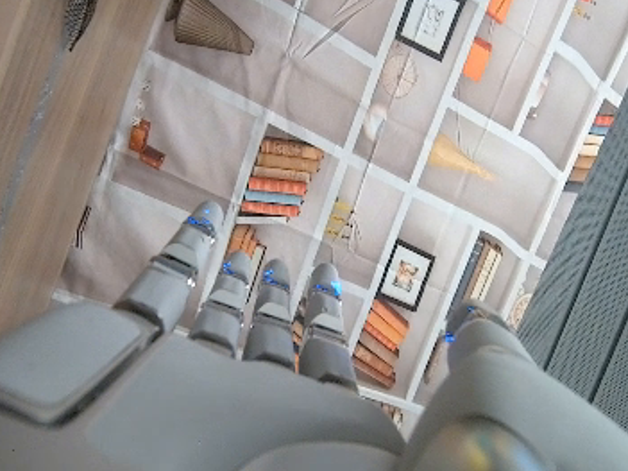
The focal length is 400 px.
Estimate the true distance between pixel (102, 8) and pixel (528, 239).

Around 0.822 m

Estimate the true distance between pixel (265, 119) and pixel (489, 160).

Around 0.439 m

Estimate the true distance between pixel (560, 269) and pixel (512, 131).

Around 1.105 m

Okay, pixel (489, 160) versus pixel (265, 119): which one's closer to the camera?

Pixel (265, 119)

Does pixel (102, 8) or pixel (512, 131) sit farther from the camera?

Pixel (512, 131)

